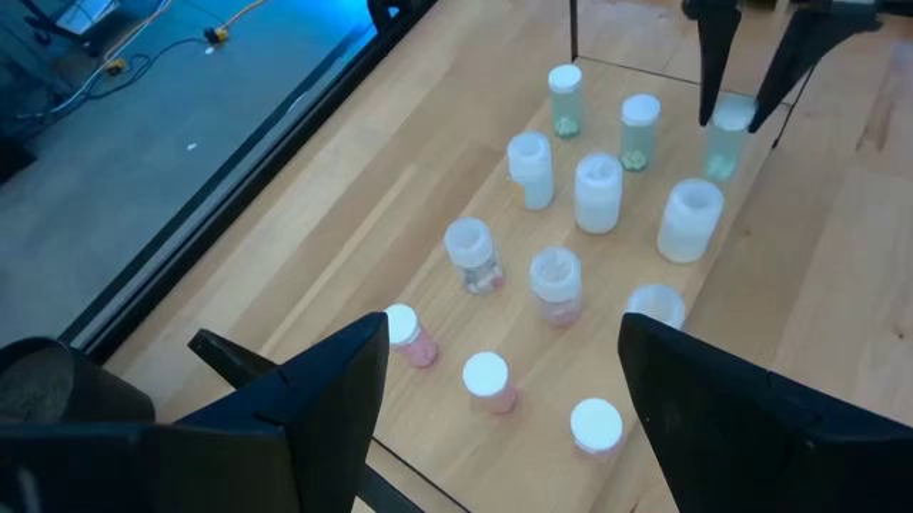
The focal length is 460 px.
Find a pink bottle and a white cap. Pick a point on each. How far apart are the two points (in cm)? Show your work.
Pink bottle: at (414, 344), depth ≈ 30.5 cm
White cap: at (597, 426), depth ≈ 24.2 cm
Gap across the image ≈ 10.7 cm
Depth gap = 30.5 − 24.2 = 6.3 cm
Straight-line distance = √(gap across the image² + depth gap²) = √(10.7² + 6.3²) = 12.4 cm
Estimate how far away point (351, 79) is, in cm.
58.8
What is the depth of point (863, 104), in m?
0.424
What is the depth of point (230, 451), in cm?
4.8
